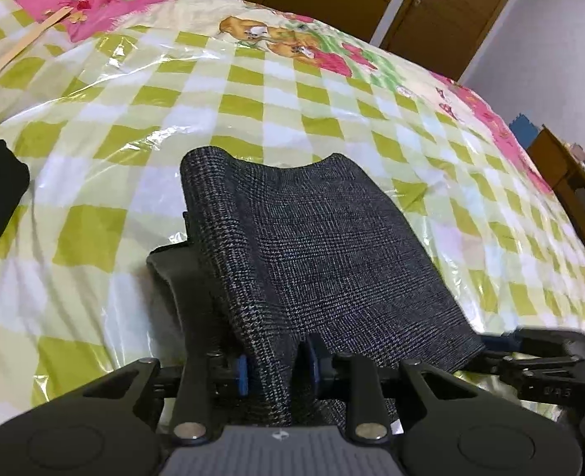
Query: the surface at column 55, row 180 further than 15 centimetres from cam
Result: yes
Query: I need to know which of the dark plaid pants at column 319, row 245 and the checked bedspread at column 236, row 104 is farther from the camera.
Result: the checked bedspread
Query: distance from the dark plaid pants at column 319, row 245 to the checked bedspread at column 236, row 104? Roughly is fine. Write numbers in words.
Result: twenty-six centimetres
